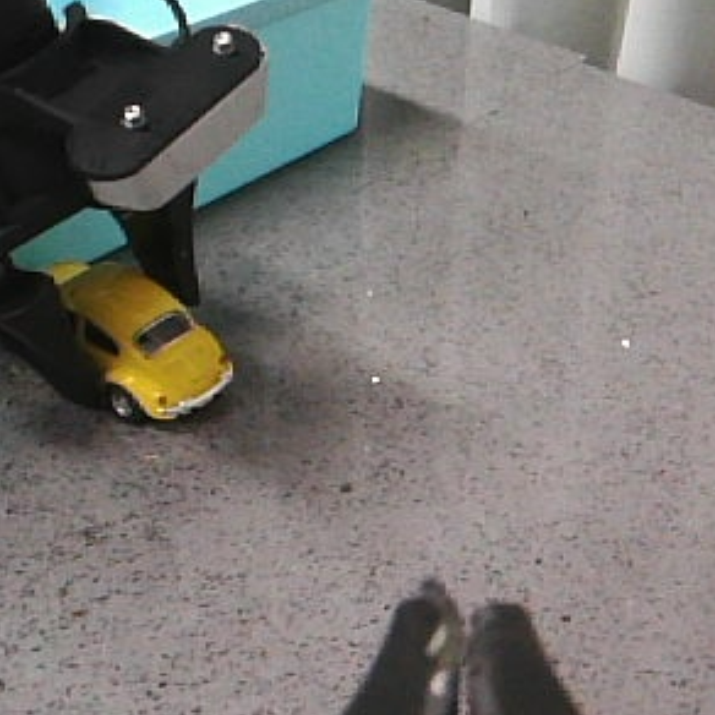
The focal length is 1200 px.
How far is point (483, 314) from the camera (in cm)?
54.6
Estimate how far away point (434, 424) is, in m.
0.482
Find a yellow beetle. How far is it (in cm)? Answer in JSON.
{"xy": [162, 363], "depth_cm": 45.6}
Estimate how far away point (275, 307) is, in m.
0.537
